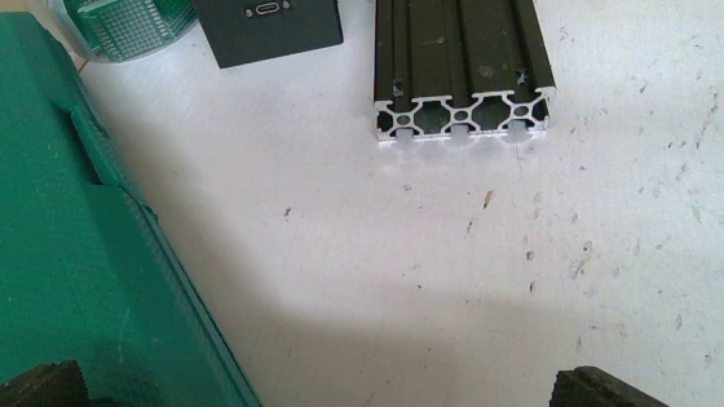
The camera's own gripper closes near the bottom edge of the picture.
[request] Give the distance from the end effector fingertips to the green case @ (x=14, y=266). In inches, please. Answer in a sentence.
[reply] The gap from the gripper tips to the green case @ (x=14, y=266) is around 3.4 inches.
